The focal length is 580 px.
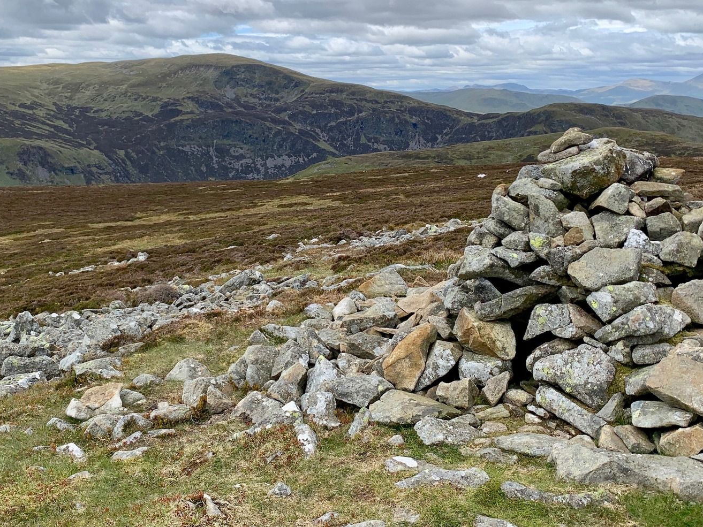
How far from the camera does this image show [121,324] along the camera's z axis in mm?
25838

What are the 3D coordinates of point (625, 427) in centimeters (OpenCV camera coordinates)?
(581, 348, 1262)

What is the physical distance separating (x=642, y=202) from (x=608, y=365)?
5824mm

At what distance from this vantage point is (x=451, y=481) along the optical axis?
11.2 meters

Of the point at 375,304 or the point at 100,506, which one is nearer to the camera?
the point at 100,506

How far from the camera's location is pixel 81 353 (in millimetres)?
22052

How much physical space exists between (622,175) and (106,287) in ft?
107

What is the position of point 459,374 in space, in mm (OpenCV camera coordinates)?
(2884, 2969, 15732)

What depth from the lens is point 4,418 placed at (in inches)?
653

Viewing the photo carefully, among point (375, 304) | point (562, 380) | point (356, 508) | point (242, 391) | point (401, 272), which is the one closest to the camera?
point (356, 508)

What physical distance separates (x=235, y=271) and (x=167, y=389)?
71.8 ft

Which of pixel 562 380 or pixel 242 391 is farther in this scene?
pixel 242 391

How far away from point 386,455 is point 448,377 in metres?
3.95

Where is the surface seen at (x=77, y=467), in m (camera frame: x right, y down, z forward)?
(-6.32, 4.70, 13.20)

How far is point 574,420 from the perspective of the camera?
44.2 ft

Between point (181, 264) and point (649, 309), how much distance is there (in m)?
36.8

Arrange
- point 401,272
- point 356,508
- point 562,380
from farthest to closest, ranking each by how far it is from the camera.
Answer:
point 401,272 > point 562,380 > point 356,508

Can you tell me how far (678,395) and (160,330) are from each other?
19.4 metres

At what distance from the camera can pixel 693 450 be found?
38.2ft

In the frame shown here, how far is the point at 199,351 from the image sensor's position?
2204 centimetres

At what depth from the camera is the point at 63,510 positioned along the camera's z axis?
1120 cm

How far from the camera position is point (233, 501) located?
1087 cm

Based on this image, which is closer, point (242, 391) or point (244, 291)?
point (242, 391)
